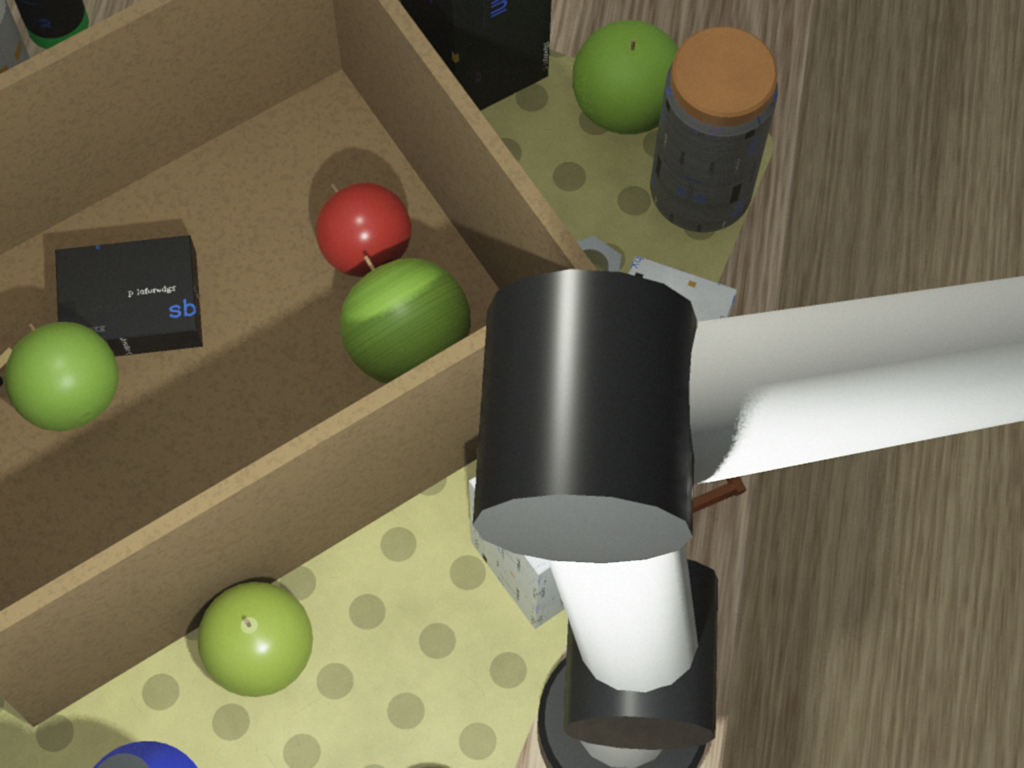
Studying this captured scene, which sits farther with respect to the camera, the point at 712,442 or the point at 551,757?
the point at 551,757

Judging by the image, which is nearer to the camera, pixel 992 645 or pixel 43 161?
pixel 43 161

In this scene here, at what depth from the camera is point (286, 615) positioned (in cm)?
111.3

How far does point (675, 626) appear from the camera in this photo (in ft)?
2.819

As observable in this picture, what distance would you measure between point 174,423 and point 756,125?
1.343ft

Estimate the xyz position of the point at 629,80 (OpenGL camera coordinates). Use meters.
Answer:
(0.076, 0.197, -1.242)

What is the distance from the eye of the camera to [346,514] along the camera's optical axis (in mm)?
1154

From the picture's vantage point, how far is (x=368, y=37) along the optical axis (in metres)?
1.208

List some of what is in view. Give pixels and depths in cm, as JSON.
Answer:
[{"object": "box", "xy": [133, 293], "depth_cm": 122.0}]

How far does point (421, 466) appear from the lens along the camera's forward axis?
3.809 ft

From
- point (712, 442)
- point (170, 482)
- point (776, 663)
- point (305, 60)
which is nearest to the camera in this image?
point (712, 442)

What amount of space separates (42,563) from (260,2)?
1.226 ft

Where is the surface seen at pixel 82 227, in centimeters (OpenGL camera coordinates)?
(-28.5, 10.4, -126.9)

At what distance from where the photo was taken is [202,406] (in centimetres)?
122.0

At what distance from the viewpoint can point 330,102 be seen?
51.44 inches

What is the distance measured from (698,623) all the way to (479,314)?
355 millimetres

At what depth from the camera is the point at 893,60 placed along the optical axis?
232.0cm
